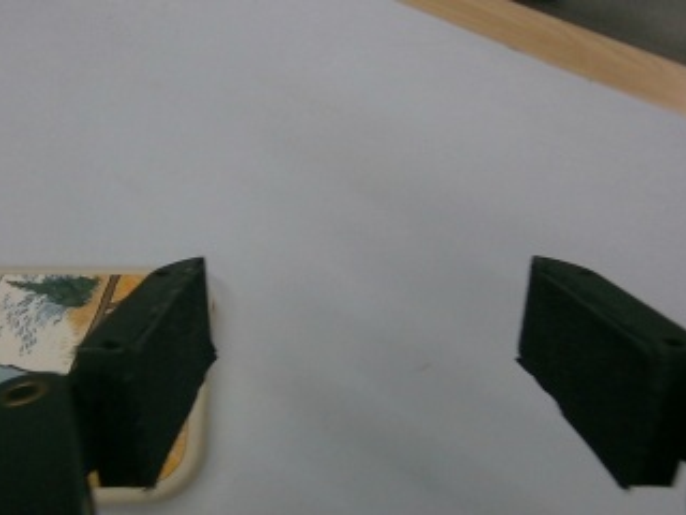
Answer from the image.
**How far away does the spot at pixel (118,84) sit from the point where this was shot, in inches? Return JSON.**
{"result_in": 9.8}

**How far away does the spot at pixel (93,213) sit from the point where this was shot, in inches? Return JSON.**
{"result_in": 8.0}

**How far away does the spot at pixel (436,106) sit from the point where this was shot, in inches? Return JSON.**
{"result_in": 10.7}

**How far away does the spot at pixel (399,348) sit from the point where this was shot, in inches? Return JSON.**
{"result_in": 7.4}

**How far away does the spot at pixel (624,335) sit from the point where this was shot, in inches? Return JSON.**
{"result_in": 3.0}

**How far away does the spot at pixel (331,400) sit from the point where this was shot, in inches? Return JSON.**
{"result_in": 6.8}

